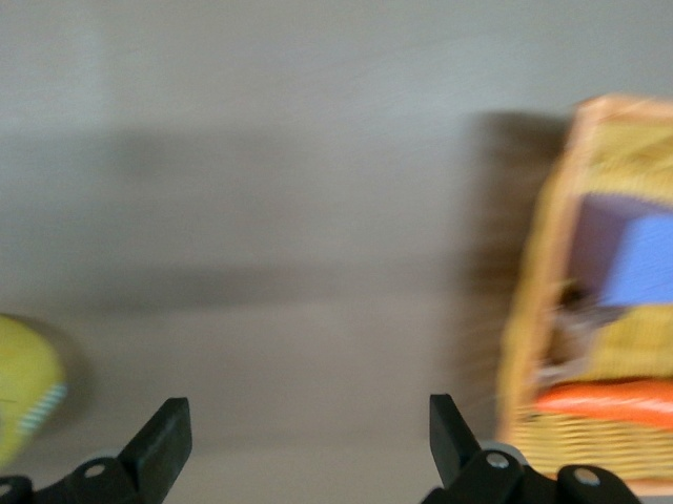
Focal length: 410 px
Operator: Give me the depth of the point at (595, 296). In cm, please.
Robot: 27 cm
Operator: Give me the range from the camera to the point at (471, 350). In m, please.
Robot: 0.34 m
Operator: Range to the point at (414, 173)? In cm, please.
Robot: 29 cm
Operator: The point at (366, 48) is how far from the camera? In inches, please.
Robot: 11 in
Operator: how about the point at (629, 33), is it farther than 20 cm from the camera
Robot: yep
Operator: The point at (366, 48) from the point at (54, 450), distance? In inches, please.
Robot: 16 in
